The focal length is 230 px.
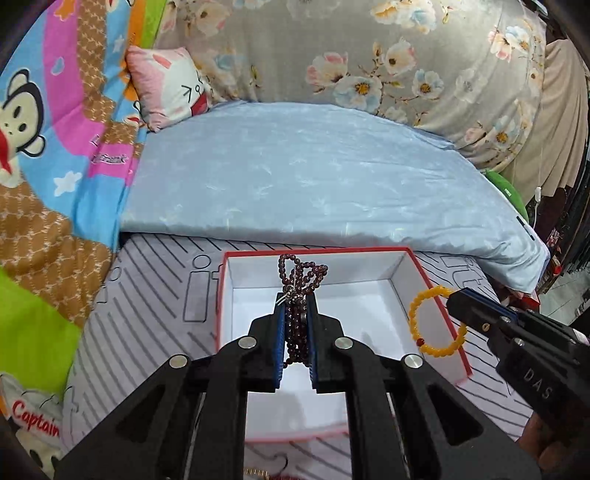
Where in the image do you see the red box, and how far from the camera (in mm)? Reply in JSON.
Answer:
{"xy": [453, 332], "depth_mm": 179}

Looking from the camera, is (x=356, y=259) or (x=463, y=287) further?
(x=463, y=287)

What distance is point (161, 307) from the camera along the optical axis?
0.233 meters

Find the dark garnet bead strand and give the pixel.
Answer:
(297, 284)

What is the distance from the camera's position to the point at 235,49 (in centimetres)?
66.2

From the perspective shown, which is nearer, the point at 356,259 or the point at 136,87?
the point at 356,259

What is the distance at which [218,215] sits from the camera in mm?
315

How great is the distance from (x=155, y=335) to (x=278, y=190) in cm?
29.0

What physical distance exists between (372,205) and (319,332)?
0.338 m

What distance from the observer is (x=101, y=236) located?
0.851ft

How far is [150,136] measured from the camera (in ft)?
1.809

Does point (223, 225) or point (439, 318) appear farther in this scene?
point (223, 225)

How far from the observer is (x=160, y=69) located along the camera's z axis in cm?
48.9

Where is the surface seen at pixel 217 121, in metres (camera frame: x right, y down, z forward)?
(-0.266, -0.405, 0.668)

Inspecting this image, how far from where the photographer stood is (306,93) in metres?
0.849

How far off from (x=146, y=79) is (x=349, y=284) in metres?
0.830

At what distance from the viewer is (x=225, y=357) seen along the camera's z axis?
6.9 cm

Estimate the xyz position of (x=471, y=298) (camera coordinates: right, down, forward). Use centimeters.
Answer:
(11.4, 3.8, 11.1)

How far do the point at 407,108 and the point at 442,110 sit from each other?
0.610 ft
